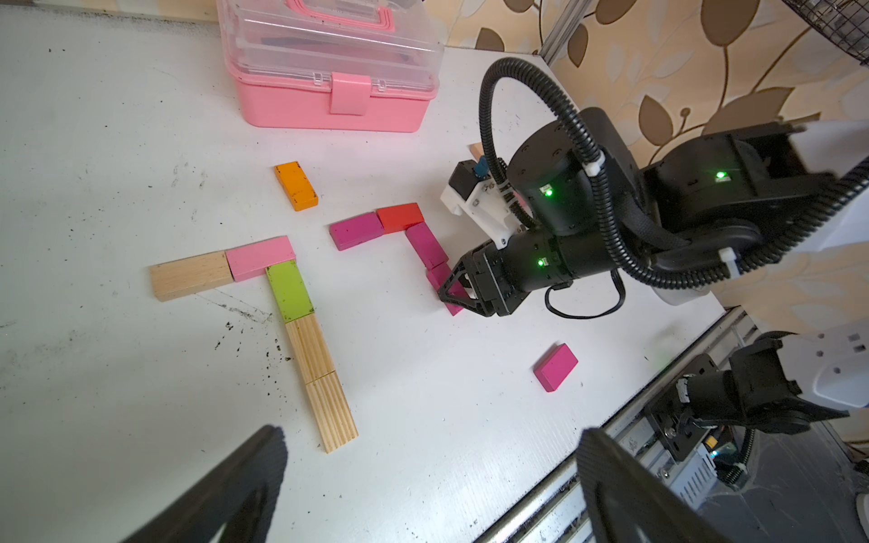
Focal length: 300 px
Query: Distance, please: fingertips to the wooden block at 188,276. (in centimeters)
Result: 29.9 centimeters
Query: Along the approach axis only, how far from the fingertips to the magenta block at 360,229, in centimeters?
Result: 28.7 centimeters
Query: Is the gripper to the left of the pink block at 249,259 in the image? Reply YES or NO.
Result: NO
Query: hmm, the magenta block at 360,229... left of my hand or right?
Result: left
Query: How far forward must the end effector still travel before its fingertips draw even with the pink block at 249,259, in centimeters?
Result: 21.6 centimeters
